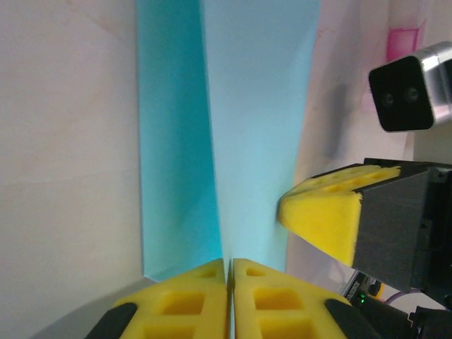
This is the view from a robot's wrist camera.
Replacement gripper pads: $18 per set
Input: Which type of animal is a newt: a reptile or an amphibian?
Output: A newt is an amphibian.
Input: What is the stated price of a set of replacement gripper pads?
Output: $18 per set
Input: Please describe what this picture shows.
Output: A close view shows yellow gripper fingers at a light blue, folded sheet-like object, with a second black and yellow gripper and a silver and black camera-like device on the right.
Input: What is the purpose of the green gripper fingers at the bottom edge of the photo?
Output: The fingers are yellow, not green.
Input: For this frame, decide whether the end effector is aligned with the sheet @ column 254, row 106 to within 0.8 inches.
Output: no
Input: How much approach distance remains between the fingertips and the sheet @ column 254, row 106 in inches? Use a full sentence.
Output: The forward distance from the fingertips along the approach axis to the sheet @ column 254, row 106 is 1.7 inches.
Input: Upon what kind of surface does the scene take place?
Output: The scene takes place on a plain, pale surface.
